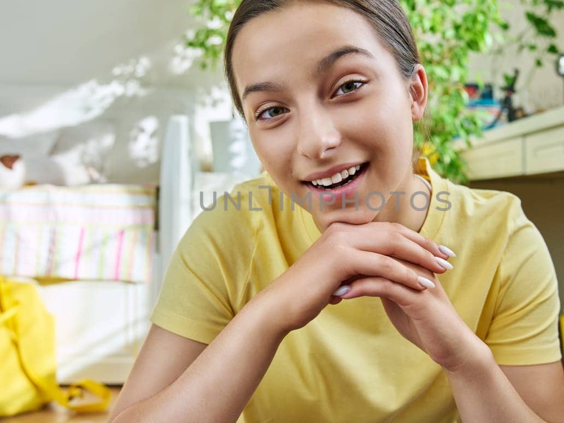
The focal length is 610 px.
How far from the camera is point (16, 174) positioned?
239 centimetres

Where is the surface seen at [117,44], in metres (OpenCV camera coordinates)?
(-0.77, -0.78, 2.90)

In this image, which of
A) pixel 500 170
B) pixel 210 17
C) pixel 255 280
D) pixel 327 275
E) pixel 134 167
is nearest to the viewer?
pixel 327 275

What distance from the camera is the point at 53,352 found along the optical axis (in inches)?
72.8

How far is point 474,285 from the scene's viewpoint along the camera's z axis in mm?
733

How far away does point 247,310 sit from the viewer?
0.62m

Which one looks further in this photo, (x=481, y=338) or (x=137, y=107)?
(x=137, y=107)

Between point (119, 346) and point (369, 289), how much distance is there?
1.54m

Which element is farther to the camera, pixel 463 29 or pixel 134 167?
pixel 134 167

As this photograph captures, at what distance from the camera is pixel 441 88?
80.5 inches

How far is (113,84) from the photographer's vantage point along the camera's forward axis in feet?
9.55

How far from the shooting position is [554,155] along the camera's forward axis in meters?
1.59

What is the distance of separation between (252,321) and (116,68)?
254 centimetres

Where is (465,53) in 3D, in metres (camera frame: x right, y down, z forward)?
(0.60, -0.51, 1.94)

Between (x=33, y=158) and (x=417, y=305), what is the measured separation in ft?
7.50

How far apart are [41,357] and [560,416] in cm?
152

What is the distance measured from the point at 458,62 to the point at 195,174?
3.07ft

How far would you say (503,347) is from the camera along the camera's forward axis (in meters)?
0.72

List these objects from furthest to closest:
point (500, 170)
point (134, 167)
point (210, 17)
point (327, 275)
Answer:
point (134, 167) → point (210, 17) → point (500, 170) → point (327, 275)

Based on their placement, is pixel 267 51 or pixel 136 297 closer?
pixel 267 51

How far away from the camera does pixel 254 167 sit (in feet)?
7.20

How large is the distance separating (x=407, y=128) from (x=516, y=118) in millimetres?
1788

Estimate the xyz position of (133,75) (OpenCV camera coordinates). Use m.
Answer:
(-0.70, -0.64, 2.91)
